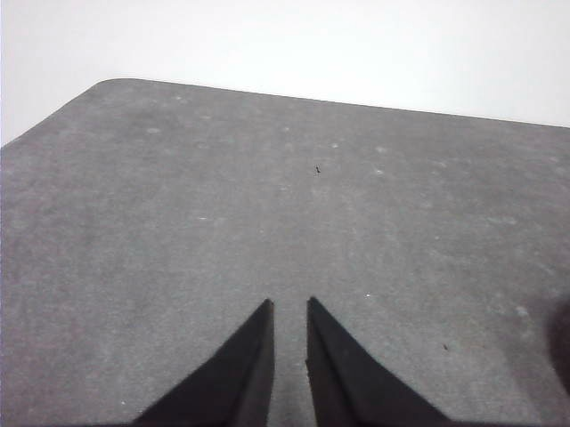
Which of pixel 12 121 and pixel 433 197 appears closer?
pixel 433 197

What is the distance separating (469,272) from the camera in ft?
1.138

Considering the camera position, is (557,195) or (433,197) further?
(557,195)

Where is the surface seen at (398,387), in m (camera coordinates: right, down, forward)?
(0.020, 0.032, 0.075)

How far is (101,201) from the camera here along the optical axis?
1.233 feet

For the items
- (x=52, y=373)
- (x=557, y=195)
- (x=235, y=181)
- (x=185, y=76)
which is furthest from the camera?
(x=185, y=76)

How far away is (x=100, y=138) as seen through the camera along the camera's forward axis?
486 mm

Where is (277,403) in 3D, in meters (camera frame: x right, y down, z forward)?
(-0.008, 0.106, 0.227)

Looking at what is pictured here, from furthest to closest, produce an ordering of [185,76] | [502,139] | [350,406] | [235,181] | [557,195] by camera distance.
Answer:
[185,76]
[502,139]
[557,195]
[235,181]
[350,406]

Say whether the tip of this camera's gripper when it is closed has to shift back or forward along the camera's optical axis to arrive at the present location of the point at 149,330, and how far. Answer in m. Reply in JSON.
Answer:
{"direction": "forward", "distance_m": 0.135}

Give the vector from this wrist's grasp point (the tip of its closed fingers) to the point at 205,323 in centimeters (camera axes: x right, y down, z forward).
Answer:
(-5.8, 4.3, 14.5)

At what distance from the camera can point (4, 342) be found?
24.0cm

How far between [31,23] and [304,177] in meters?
0.539

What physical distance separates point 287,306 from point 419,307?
3.95 inches

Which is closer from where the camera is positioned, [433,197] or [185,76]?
[433,197]

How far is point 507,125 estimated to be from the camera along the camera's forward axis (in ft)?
2.327

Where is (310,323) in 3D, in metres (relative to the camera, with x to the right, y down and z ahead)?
(0.005, 0.028, 0.105)

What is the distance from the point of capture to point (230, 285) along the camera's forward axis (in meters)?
0.301

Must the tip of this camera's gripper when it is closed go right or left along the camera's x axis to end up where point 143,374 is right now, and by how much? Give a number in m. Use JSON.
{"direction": "left", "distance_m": 0.086}

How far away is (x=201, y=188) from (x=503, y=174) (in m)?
0.386

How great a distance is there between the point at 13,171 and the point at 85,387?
0.922 ft

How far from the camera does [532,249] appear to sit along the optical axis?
0.387 m

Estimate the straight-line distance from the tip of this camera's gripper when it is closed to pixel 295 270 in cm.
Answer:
20.0

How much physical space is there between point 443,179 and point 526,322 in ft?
0.760

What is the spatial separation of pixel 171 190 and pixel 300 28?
0.388 meters

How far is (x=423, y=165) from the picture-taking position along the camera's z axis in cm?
52.5

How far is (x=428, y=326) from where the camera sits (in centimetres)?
29.0
